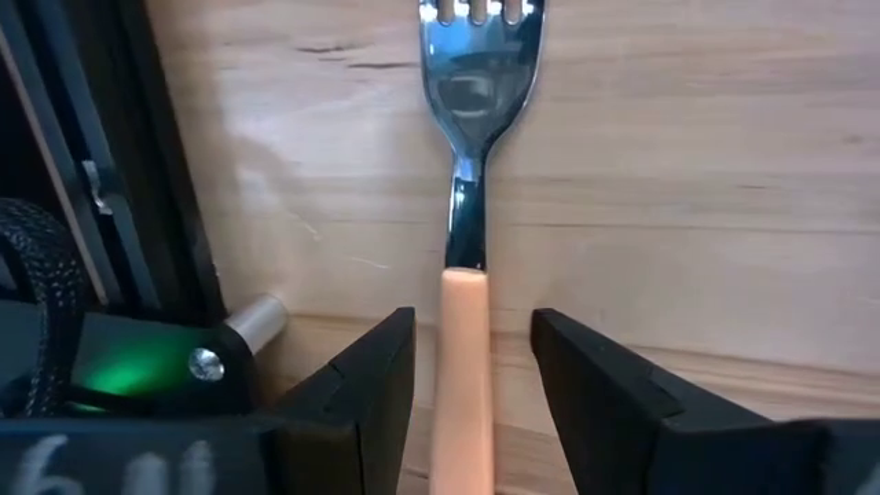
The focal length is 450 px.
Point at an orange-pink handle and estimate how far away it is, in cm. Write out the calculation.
Location: (462, 468)
Endpoints: (436, 381), (490, 381)
Size in the image = 490 − 436 = 54 px
Physical size ≈ 1.2 cm
Distance from the camera = focal length × physical size ÷ size in the image = 450 × 1.2 ÷ 54 = 10.0 cm
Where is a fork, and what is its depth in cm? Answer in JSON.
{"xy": [477, 54], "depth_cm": 8.1}
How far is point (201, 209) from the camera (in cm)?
11.5
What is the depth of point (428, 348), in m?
0.113
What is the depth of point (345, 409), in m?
0.060
